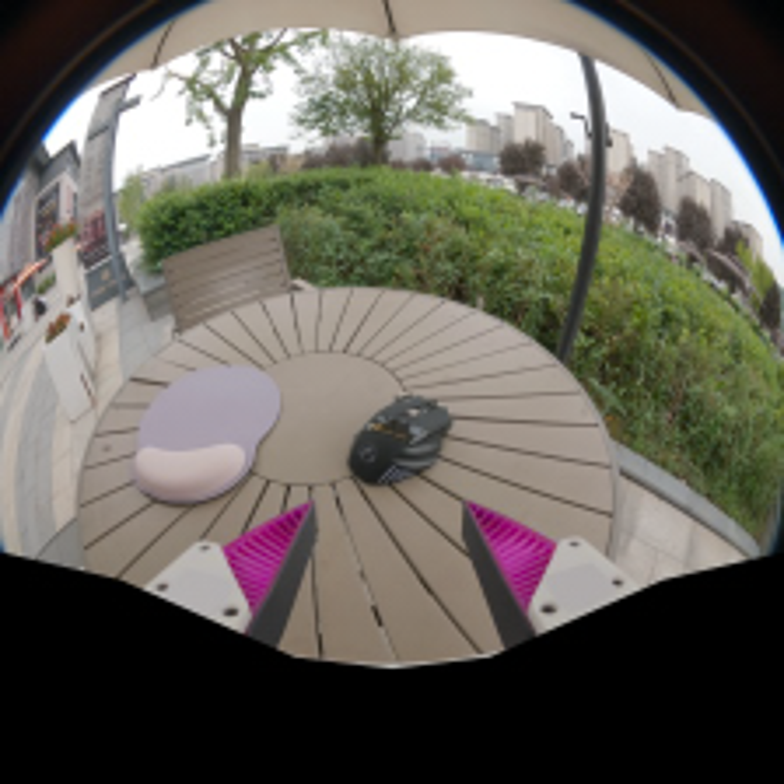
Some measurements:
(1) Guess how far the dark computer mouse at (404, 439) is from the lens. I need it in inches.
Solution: 12.1 in
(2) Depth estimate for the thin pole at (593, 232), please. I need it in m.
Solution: 0.611 m
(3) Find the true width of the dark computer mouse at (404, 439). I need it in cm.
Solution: 7.4 cm
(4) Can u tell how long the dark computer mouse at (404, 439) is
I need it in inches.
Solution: 4.7 in
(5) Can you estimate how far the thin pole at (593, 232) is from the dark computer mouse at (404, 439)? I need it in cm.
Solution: 77.9 cm
